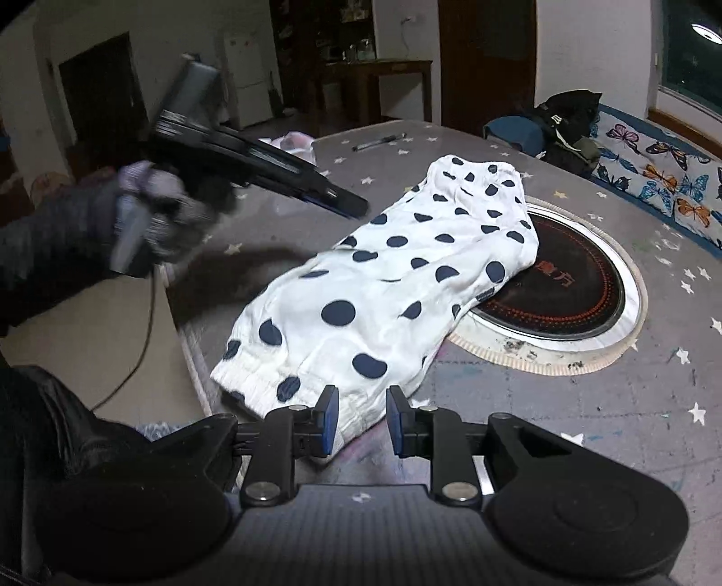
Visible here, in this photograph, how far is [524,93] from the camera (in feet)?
5.739

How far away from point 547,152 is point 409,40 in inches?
71.47

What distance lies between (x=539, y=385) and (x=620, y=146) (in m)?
1.812

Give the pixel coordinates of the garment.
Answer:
[388, 289]

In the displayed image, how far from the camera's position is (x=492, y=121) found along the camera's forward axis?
1.310 metres

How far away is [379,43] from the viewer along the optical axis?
237.2 centimetres

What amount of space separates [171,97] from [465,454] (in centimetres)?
27.0

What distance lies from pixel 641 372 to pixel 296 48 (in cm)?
496.2

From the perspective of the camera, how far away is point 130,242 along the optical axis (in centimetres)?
22.4

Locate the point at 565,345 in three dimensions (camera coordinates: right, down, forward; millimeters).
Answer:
(178, 30, 251)

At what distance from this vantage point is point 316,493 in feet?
0.180

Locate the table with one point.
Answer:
[564, 406]

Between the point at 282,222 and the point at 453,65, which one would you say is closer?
the point at 282,222

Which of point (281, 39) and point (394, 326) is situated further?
point (281, 39)

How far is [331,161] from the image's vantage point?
1.913 feet

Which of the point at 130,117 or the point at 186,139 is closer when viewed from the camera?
the point at 186,139

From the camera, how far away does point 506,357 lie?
24.6 cm

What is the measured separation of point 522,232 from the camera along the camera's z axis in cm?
33.0

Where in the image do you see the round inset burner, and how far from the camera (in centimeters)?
(582, 293), 29.3 centimeters

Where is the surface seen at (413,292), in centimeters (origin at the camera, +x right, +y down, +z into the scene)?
(3.9, -1.4, 24.7)
